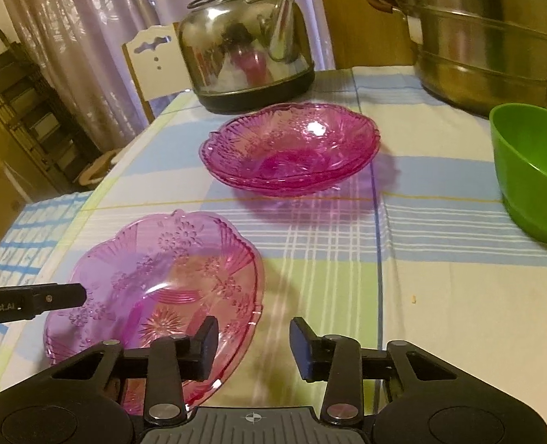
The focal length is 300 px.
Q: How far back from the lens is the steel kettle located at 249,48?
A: The photo places the steel kettle located at 249,48 at a depth of 0.389 m.
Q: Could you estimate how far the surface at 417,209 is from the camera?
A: The surface at 417,209 is at a depth of 0.241 m.
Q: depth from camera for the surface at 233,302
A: In this image, the depth of the surface at 233,302 is roughly 0.183 m.
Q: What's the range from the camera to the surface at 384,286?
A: In camera coordinates, the surface at 384,286 has a depth of 0.198 m.
